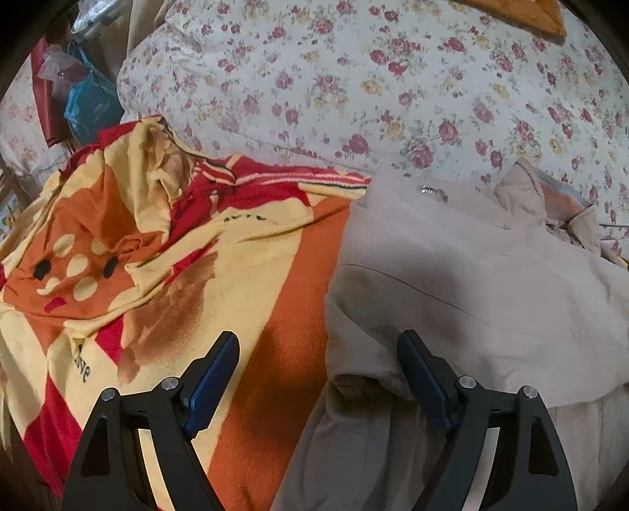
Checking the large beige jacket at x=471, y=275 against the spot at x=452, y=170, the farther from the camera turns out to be the spot at x=452, y=170.
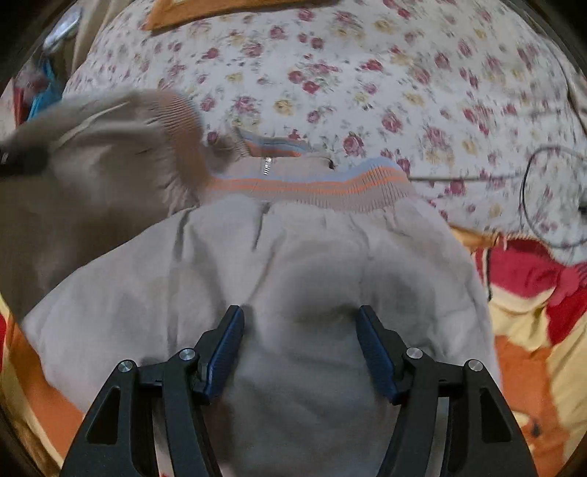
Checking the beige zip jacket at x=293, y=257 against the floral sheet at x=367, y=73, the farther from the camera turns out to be the floral sheet.
